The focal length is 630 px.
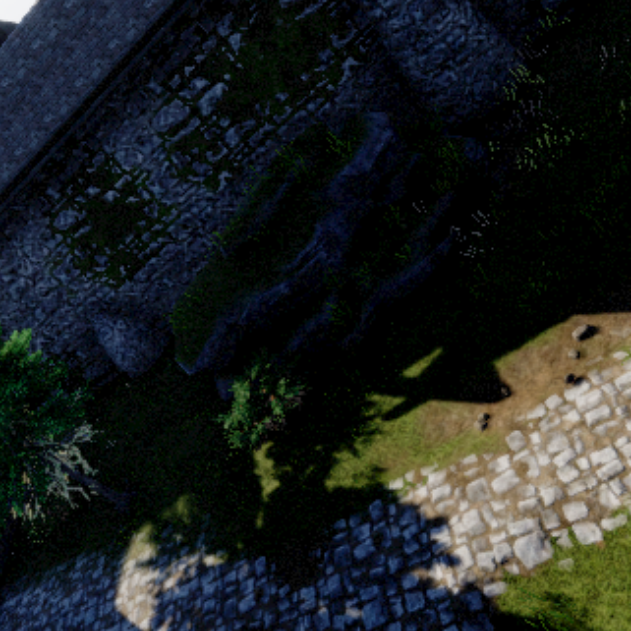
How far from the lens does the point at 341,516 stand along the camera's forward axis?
40.9ft

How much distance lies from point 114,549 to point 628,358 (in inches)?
519

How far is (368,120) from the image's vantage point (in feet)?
51.6

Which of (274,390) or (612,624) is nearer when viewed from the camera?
(612,624)

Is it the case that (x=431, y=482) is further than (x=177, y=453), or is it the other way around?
(x=177, y=453)

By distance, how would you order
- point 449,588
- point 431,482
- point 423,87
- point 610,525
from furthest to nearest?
point 423,87 → point 431,482 → point 449,588 → point 610,525

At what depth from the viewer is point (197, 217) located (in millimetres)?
20240

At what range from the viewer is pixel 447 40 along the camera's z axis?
16.2 meters

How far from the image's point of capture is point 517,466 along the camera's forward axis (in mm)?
10743

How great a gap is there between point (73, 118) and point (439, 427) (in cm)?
1303

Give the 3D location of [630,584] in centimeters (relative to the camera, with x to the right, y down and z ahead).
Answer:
(385, 334, 903)

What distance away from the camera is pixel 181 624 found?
44.3 feet

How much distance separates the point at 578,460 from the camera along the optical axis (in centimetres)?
1019

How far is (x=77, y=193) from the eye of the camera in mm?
19166

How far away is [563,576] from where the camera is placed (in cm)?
960

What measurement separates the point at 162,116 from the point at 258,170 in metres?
3.41

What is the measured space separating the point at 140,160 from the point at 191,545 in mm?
11187

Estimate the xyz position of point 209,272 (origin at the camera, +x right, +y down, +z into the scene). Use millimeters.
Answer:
(-3133, -1291, 17619)

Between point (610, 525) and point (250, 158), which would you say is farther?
point (250, 158)

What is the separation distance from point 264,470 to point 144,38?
1159 cm

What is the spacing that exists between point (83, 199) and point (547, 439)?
49.8 feet

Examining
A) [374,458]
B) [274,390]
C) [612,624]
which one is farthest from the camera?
[274,390]

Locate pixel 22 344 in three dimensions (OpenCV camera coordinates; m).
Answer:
(-7.60, 0.73, 15.33)
